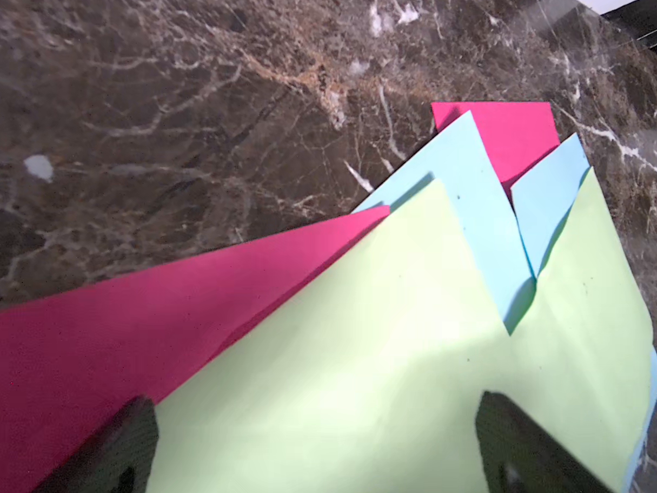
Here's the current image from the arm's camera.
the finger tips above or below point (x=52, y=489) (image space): above
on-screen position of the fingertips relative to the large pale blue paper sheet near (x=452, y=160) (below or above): below
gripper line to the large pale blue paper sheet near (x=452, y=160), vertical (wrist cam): up: 1.9 cm
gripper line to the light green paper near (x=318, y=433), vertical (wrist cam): down: 3.1 cm
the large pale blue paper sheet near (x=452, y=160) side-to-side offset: right: 7.6 cm
